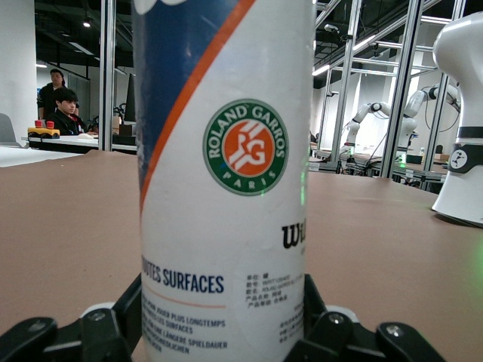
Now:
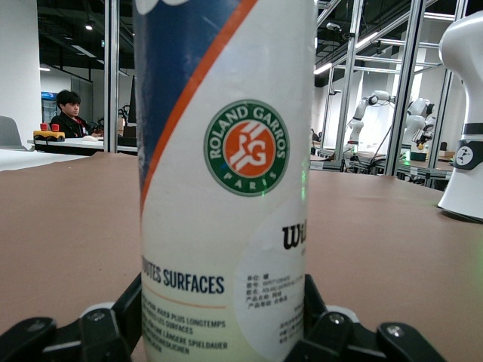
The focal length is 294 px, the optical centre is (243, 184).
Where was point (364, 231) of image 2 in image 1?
[358, 233]
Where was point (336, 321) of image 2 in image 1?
on the gripper
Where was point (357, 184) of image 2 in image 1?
[353, 186]
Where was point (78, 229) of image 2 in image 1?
[68, 228]
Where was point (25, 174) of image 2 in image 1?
[17, 171]
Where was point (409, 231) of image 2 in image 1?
[403, 234]
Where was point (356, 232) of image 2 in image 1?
[350, 234]
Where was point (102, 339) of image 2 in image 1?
on the gripper
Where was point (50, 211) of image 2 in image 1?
[41, 209]
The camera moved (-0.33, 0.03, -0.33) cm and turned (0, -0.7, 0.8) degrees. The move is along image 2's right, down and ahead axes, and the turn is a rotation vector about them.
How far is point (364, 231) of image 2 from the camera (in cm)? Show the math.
Match in image 1: (358, 233)
Lens distortion: small
Without the rotation = (358, 233) rotated by (0, 0.7, -0.8) degrees = (363, 232)
Disparity in x = 363 - 364 = -1 px, too small to triangulate
Estimated depth ~ 44.1 cm
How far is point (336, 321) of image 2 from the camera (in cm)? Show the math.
Match in image 1: it moves with the camera, so can't triangulate
Estimated depth ~ 10.8 cm
